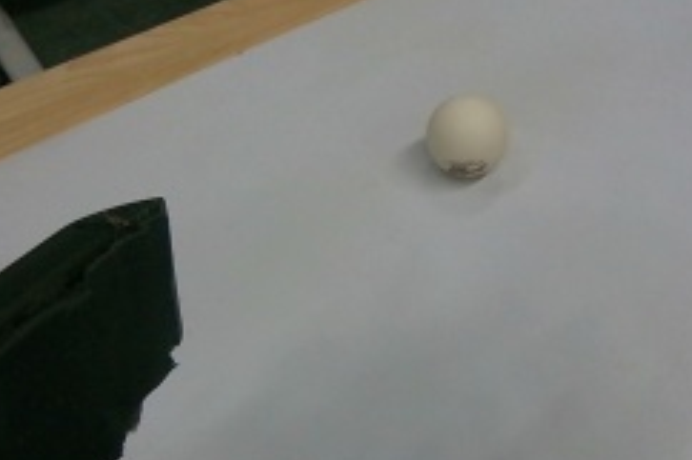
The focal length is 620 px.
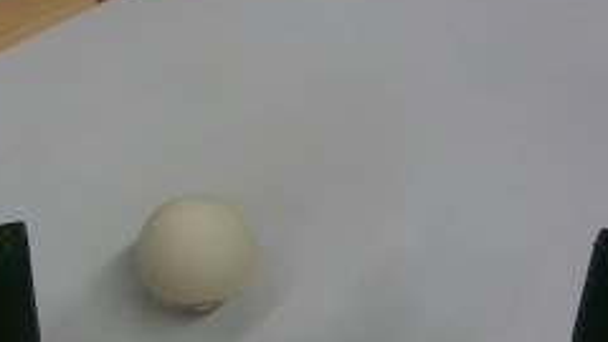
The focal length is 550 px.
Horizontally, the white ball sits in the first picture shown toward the right.
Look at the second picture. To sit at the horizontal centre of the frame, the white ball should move right.
